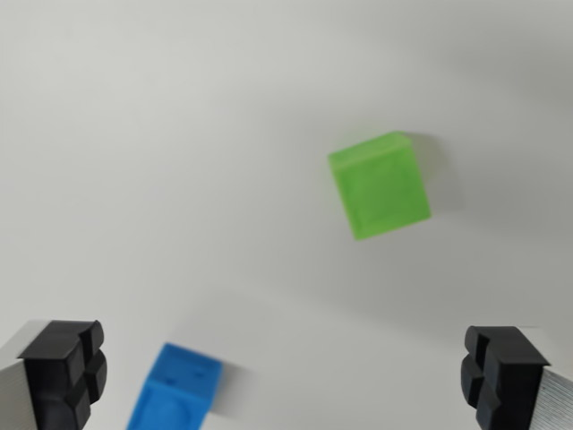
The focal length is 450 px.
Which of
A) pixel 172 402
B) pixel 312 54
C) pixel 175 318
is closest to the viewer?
pixel 312 54

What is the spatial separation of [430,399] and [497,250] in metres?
0.149

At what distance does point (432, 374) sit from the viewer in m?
0.403

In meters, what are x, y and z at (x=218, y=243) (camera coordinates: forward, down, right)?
(0.371, 0.022, -0.062)

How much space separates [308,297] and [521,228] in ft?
0.594

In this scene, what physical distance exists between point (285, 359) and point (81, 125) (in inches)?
10.00

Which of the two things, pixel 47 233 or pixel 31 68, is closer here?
pixel 31 68

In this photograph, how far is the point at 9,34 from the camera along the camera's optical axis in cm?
32.8

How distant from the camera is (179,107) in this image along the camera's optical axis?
13.44 inches

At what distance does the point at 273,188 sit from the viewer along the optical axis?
35.8 cm

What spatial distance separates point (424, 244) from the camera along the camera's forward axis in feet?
1.213

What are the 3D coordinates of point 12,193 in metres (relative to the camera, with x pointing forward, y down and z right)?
(0.361, -0.018, -0.222)

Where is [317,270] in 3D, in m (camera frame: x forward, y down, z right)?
(0.377, 0.045, 0.020)

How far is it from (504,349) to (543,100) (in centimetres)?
30.3

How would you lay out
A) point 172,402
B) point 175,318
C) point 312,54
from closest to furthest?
1. point 312,54
2. point 172,402
3. point 175,318

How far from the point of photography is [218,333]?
0.394 meters

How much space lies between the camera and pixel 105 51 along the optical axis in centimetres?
33.1

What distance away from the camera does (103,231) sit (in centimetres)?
36.9

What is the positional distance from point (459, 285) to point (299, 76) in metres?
0.214

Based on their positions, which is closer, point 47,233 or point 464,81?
point 464,81

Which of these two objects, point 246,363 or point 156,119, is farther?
point 246,363

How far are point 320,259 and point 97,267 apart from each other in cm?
18.5

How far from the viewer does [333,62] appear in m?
0.332
